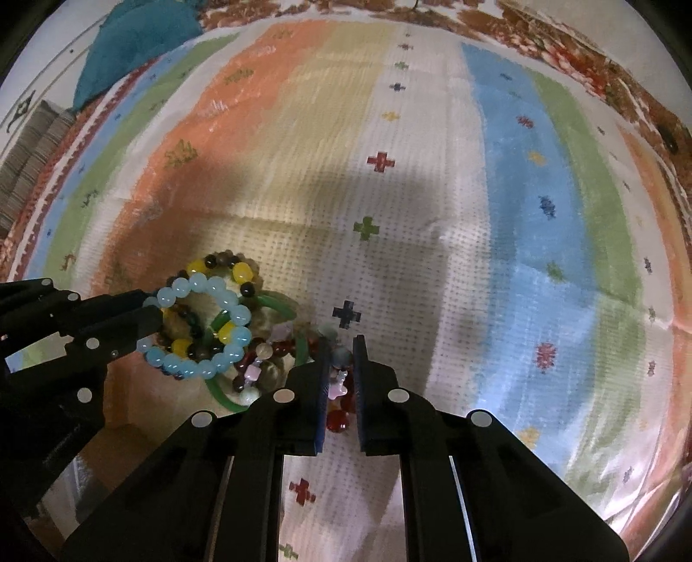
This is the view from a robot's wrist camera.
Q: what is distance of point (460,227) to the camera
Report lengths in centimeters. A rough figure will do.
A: 16 centimeters
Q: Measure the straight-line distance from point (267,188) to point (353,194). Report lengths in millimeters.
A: 64 millimeters
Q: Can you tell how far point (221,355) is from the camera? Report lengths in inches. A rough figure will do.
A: 5 inches
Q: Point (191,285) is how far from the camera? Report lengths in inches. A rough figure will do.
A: 5 inches
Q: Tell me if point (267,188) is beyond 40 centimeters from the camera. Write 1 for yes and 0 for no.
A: 0
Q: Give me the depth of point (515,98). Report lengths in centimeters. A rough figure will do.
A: 21 centimeters
